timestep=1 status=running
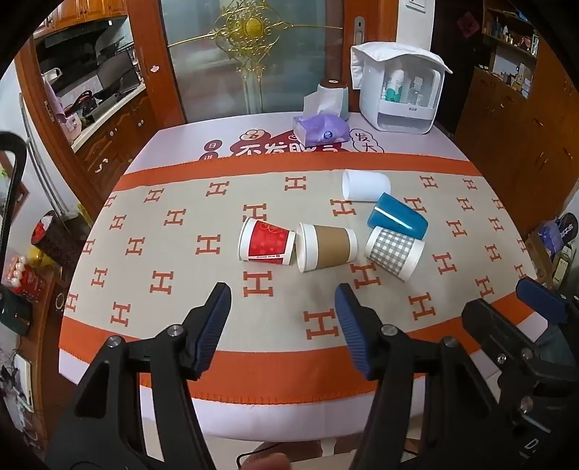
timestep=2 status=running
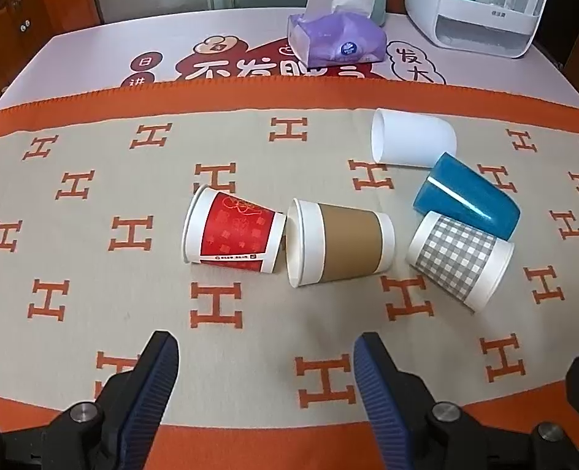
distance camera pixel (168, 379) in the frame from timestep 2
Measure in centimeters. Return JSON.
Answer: {"value_cm": 10.7}
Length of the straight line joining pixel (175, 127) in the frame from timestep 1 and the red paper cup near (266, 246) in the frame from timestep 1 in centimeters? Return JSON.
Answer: {"value_cm": 71.9}
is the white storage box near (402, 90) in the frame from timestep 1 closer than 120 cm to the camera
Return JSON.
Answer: {"value": true}
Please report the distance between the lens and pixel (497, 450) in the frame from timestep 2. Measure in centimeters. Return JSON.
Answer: {"value_cm": 6.7}
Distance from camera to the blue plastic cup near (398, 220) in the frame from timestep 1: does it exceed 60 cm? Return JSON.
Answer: {"value": false}
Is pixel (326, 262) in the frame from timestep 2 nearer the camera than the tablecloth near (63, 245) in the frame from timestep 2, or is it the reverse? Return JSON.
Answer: {"value": "pixel (326, 262) in the frame from timestep 2"}
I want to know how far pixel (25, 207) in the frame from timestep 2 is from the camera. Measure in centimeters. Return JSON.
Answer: {"value_cm": 38.7}
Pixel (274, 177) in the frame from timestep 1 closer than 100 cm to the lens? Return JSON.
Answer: {"value": true}
